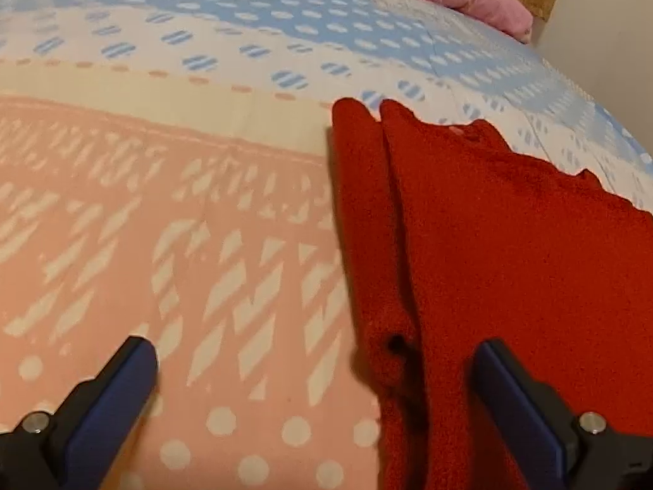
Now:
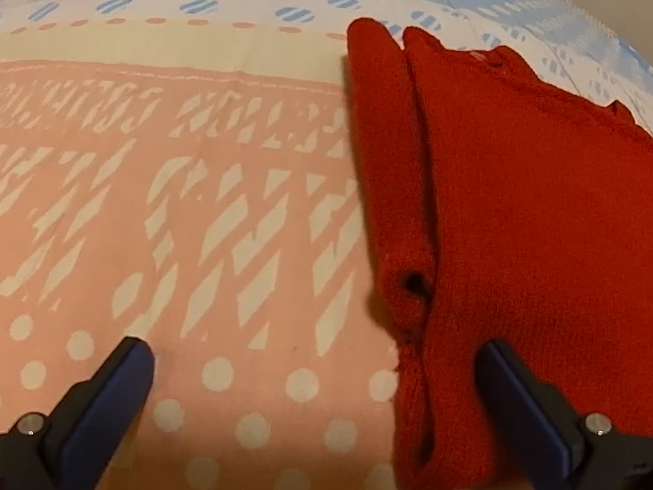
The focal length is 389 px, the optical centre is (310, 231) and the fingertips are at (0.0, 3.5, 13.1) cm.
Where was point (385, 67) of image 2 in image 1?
[365, 146]
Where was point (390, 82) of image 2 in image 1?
[369, 160]
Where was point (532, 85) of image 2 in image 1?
[505, 157]
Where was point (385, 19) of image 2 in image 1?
[372, 90]
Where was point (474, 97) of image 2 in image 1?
[449, 171]
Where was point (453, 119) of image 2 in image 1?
[427, 192]
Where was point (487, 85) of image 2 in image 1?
[462, 159]
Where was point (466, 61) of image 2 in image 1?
[444, 136]
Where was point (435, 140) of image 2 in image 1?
[410, 212]
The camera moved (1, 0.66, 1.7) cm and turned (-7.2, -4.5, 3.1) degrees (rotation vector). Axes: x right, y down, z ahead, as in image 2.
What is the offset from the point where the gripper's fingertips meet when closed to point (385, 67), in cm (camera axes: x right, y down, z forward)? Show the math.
Match in image 1: (365, 146)
Lens distortion: too large to triangulate
Depth by eye ≈ 16.7 cm
Right of the camera ≈ 3.5 cm
Down from the camera ≈ -7.6 cm
From the fingertips = (right, down, depth) - fingertips = (3.5, -7.6, 16.7) - (0.0, 3.5, 13.1) = (3.5, -11.1, 3.6) cm
Between the fingers? no
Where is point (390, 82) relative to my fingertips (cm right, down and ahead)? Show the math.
Match in image 1: (369, 160)
Lens distortion: too large to triangulate
Depth by eye ≈ 16.0 cm
Right of the camera ≈ 3.5 cm
Down from the camera ≈ -6.5 cm
From the fingertips = (right, down, depth) - fingertips = (3.5, -6.5, 16.0) - (0.0, 3.5, 13.1) = (3.5, -10.0, 2.9) cm
Between the fingers? no
